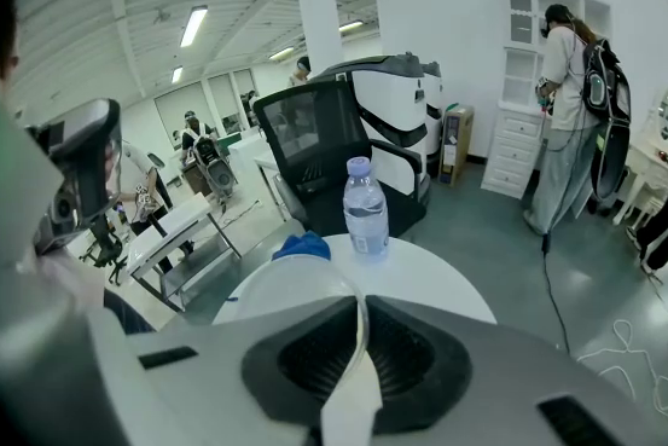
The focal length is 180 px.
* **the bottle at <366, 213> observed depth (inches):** 10.3
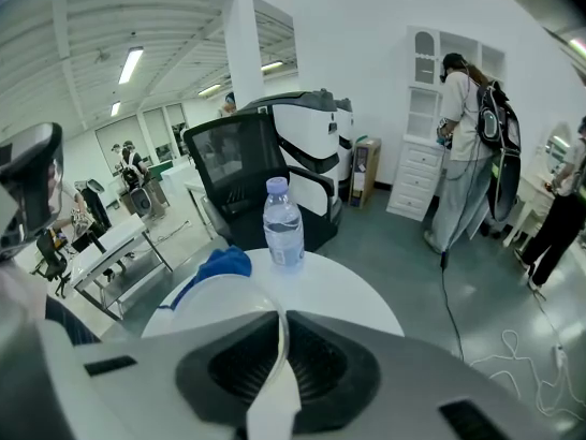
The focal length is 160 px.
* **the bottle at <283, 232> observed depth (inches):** 10.3
